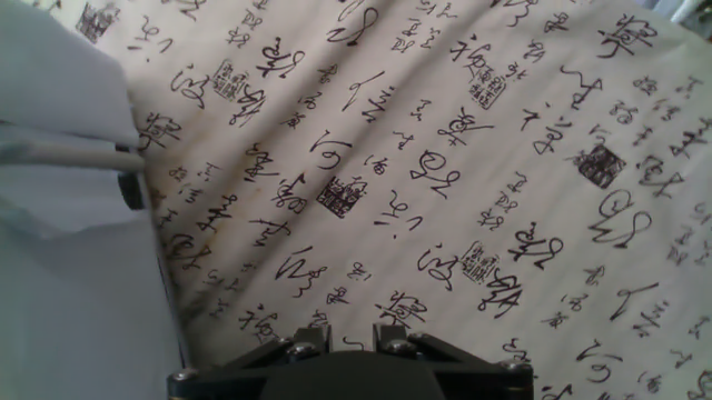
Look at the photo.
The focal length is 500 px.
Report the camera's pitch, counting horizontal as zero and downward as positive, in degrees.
86
